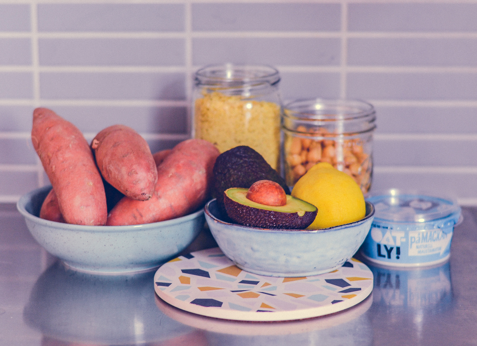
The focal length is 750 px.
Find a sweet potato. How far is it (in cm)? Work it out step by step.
Location: (69, 168)
Endpoints: (41, 108), (95, 224)
Apparent span = √((95 - 41)² + (224 - 108)²) = 128 px
True span ≈ 13.3 cm
Depth = focal length × true span / apparent span = 750 × 13.3 / 128 = 77.9 cm
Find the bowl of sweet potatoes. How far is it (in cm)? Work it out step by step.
Location: (115, 197)
Endpoints: (23, 195), (202, 207)
Apparent span = √((202 - 23)² + (207 - 195)²) = 179 px
True span ≈ 18.5 cm
Depth = focal length × true span / apparent span = 750 × 18.5 / 179 = 77.5 cm
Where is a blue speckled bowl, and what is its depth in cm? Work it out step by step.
Location: (109, 239)
Endpoints: (29, 230), (188, 245)
Apparent span = √((188 - 29)² + (245 - 230)²) = 160 px
True span ≈ 16.1 cm
Depth = focal length × true span / apparent span = 750 × 16.1 / 160 = 75.5 cm
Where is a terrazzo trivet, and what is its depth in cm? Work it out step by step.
Location: (257, 291)
Endpoints: (154, 283), (368, 295)
Apparent span = √((368 - 154)² + (295 - 283)²) = 214 px
True span ≈ 20.4 cm
Depth = focal length × true span / apparent span = 750 × 20.4 / 214 = 71.5 cm
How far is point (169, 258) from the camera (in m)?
0.799
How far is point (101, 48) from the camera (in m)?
0.995
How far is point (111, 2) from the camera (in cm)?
97.9
